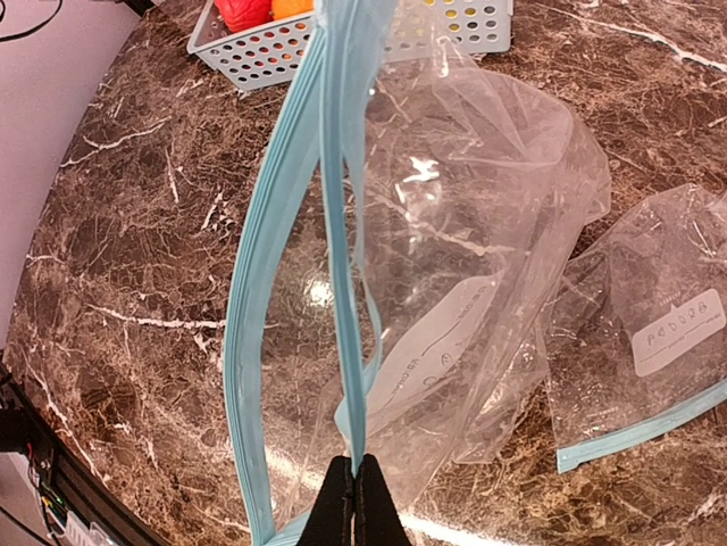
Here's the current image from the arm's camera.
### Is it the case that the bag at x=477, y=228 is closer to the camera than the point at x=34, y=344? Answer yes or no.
Yes.

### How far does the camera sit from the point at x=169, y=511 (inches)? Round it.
11 in.

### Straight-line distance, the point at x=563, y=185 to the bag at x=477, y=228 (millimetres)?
71 mm.

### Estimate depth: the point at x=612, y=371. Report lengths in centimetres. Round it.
20 cm.

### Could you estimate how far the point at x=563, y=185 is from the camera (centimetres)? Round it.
24 cm.

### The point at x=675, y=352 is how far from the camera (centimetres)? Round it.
18 cm.

